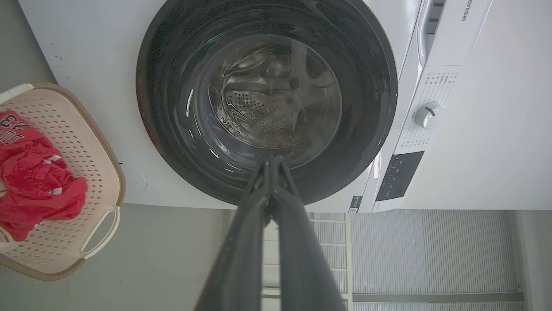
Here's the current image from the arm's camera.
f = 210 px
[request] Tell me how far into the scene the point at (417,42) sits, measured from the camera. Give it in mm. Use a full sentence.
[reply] Relative to the camera, the point at (417,42) sits at a depth of 368 mm.
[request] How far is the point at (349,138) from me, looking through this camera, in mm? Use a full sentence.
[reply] The camera is separated from the point at (349,138) by 445 mm.
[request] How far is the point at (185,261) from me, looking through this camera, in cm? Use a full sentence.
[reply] In camera coordinates, the point at (185,261) has a depth of 108.7 cm.
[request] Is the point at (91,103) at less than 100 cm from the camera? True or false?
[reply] true
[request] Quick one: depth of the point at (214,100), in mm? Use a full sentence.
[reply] The z-distance from the camera to the point at (214,100) is 495 mm.
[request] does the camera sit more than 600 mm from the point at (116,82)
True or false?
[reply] false
